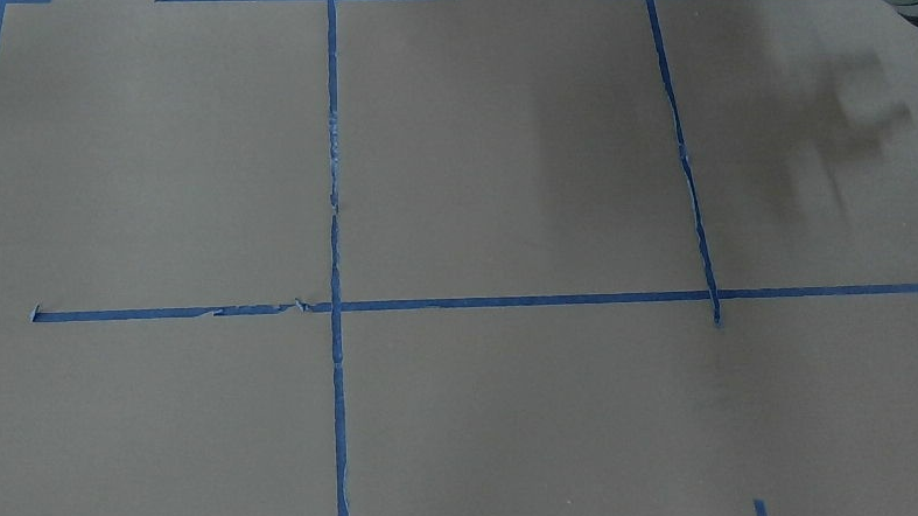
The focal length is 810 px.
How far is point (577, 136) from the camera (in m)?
0.929
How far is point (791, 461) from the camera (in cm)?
78.6
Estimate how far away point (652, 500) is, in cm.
76.9
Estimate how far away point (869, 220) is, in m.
0.899
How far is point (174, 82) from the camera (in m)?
0.933
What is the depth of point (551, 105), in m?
0.943
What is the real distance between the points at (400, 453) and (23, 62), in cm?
61.2
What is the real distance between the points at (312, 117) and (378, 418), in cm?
34.5
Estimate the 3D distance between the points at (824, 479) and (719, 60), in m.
0.484
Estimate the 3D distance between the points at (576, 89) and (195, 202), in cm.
46.0
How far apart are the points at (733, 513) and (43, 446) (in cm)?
65.3
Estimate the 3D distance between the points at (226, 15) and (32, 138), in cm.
26.4
